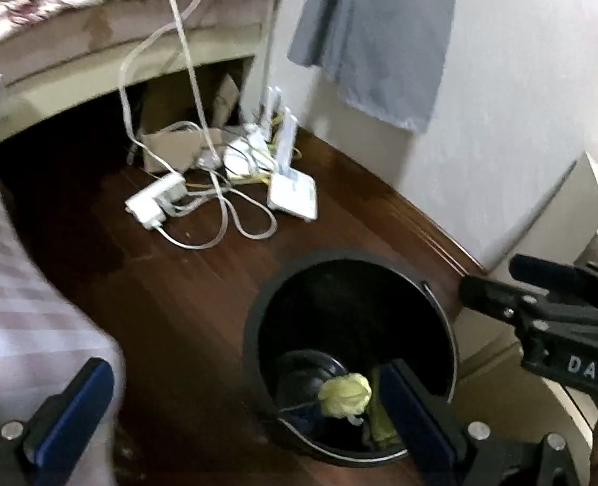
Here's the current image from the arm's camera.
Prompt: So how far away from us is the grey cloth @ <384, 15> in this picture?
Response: The grey cloth @ <384, 15> sits about 38.8 cm away.

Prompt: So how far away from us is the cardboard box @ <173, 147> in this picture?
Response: The cardboard box @ <173, 147> sits about 70.3 cm away.

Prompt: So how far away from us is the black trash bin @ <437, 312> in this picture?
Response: The black trash bin @ <437, 312> sits about 35.3 cm away.

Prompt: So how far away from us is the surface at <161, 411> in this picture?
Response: The surface at <161, 411> sits about 41.8 cm away.

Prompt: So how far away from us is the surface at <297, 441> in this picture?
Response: The surface at <297, 441> sits about 23.3 cm away.

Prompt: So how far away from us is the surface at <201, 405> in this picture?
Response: The surface at <201, 405> sits about 44.2 cm away.

